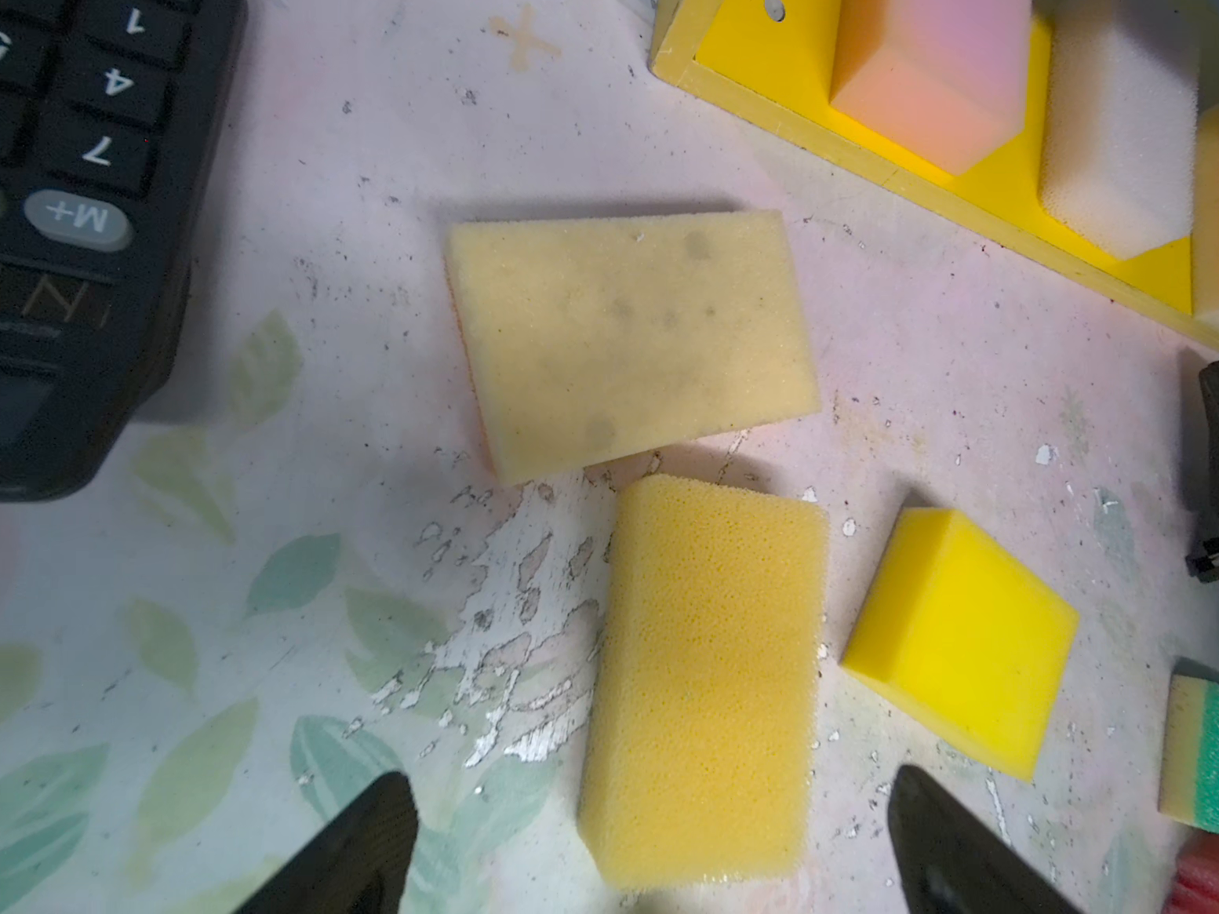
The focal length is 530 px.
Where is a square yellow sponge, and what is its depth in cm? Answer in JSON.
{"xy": [961, 641], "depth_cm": 20.2}
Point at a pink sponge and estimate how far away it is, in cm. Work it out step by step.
Location: (929, 62)
Endpoints: (834, 62), (1026, 75)
Span in pixels = √((1026 - 834)² + (75 - 62)²) = 192 px
Actual span ≈ 7.5 cm
Distance from the camera = focal length × actual span / span in pixels = 530 × 7.5 / 192 = 20.7 cm
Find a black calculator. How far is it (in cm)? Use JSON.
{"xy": [72, 72], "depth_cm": 12.0}
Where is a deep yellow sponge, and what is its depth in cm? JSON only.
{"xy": [700, 739], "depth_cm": 16.1}
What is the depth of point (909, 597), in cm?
20.1
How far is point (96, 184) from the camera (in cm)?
11.9
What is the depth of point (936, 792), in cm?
8.4
